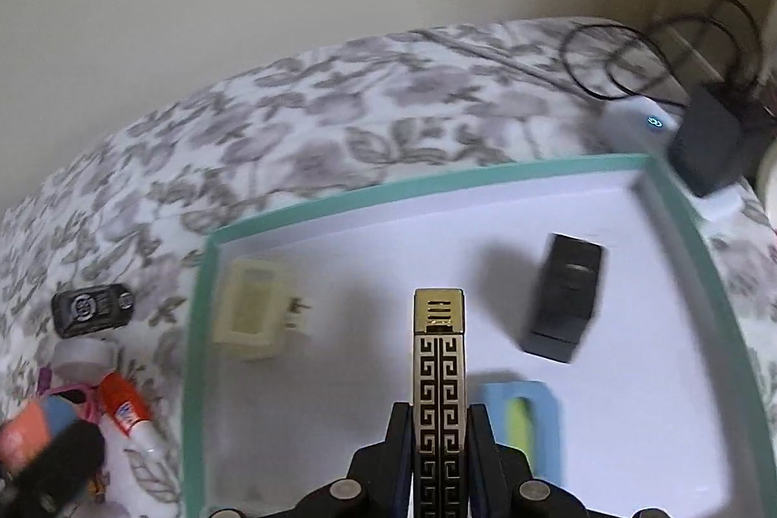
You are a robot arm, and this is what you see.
How much distance separates the camera from the black box? Round it.
15 cm
Is the black box more than 4 cm in width?
no
Depth of the cream clip from the viewer? Round it.
20 cm
